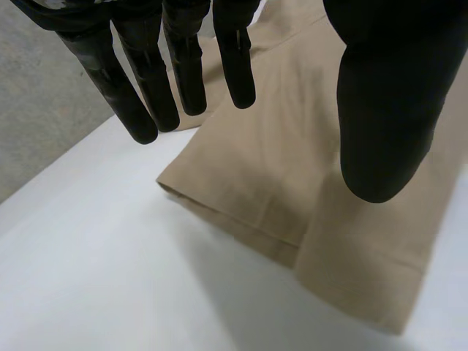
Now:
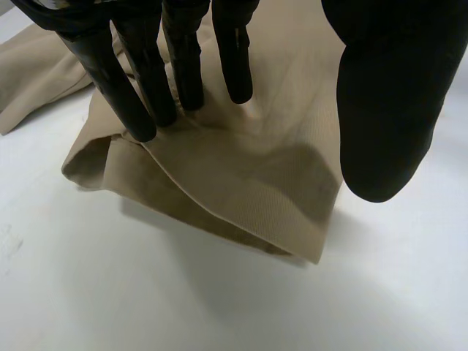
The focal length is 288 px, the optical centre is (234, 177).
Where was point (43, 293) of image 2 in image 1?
out of view
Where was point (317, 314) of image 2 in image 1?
out of view
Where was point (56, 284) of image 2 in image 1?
out of view
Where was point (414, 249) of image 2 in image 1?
out of view
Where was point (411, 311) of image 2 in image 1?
out of view
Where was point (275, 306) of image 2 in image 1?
out of view
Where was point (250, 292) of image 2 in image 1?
out of view
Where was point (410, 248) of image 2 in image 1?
out of view
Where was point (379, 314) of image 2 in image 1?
out of view
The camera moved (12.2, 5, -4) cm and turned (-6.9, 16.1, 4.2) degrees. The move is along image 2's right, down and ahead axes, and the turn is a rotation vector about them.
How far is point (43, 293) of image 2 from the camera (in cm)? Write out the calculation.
Match in image 1: out of view, so can't triangulate
Estimated depth ~ 18.6 cm
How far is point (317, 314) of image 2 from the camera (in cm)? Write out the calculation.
Match in image 1: out of view, so can't triangulate
Estimated depth ~ 16.3 cm
